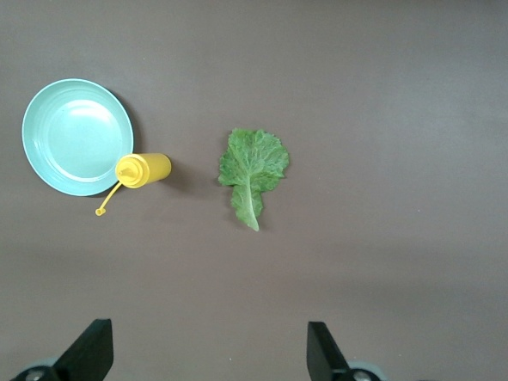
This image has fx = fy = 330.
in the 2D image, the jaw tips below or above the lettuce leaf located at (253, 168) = below
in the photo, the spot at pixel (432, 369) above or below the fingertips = below
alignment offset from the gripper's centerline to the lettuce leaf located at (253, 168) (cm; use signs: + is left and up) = -4.5, 8.0
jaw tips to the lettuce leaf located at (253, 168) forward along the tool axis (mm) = 417
